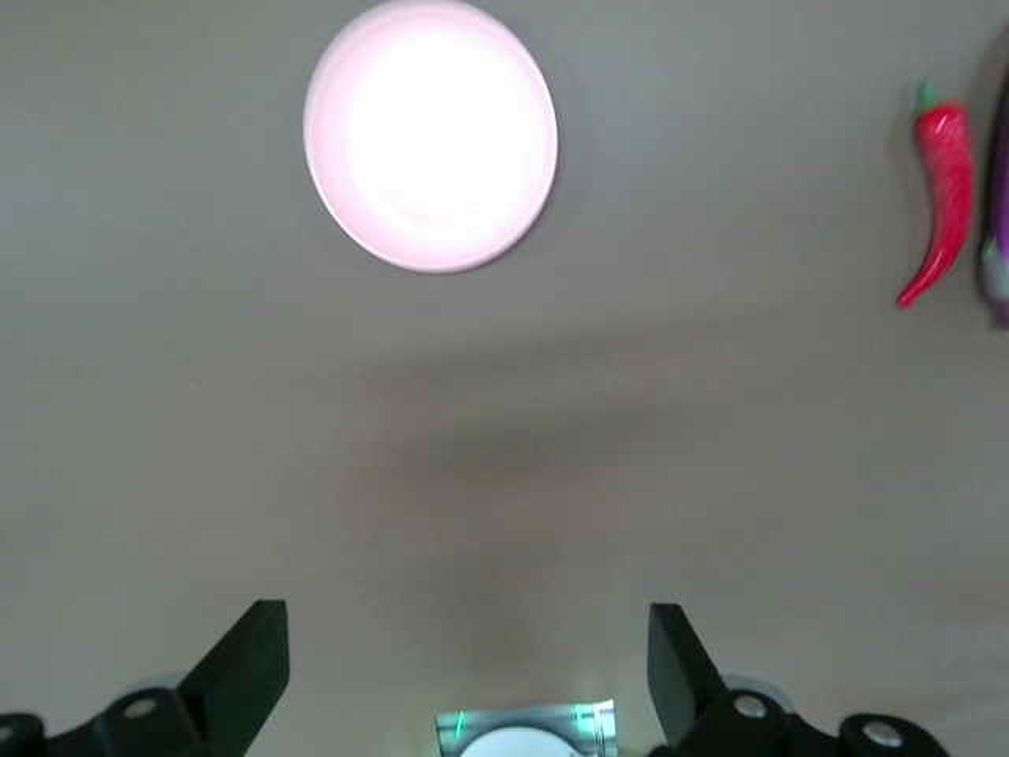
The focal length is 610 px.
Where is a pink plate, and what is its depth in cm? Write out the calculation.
Position in the image: (429, 133)
Edges: (303, 136), (557, 136)
Apparent size = 557 - 303 = 254 px
True size ~ 19.8 cm
Depth = focal length * true size / apparent size = 610 * 19.8 / 254 = 47.6 cm
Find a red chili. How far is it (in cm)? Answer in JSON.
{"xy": [945, 196], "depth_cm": 48.8}
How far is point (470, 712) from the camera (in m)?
0.659
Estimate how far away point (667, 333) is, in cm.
53.8
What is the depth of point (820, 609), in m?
0.614
